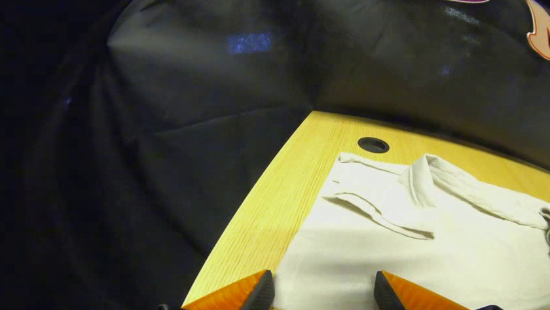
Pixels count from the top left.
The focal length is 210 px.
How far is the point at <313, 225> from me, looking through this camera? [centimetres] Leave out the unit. 18.6
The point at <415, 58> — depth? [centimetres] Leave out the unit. 27.7
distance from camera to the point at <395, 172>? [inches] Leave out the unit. 9.5
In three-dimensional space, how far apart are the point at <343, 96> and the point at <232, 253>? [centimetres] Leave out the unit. 36.8
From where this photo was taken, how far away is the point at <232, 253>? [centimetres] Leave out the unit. 16.9
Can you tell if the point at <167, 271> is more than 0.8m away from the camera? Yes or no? no
